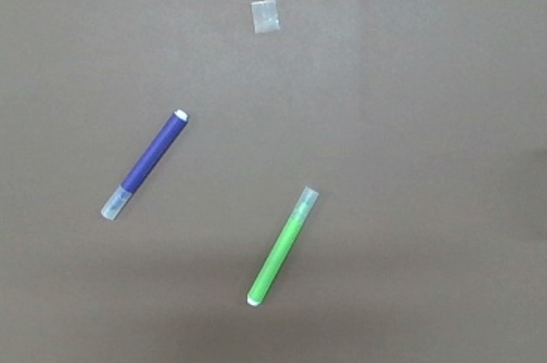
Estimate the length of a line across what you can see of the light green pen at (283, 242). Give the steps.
True size ≈ 12.9 cm
Opposite edges: (251, 303), (312, 190)
Size in pixels = √((312 - 251)² + (303 - 190)²) = 128 px
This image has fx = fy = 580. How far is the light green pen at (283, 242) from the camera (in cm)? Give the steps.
Depth = focal length × true size / size in pixels = 580 × 12.9 / 128 = 58.5 cm
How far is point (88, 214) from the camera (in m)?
0.59
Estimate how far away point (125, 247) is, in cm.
59.2
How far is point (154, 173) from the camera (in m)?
0.58
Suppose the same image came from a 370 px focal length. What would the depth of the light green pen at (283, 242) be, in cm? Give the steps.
Depth = focal length × true size / size in pixels = 370 × 12.9 / 128 = 37.3 cm
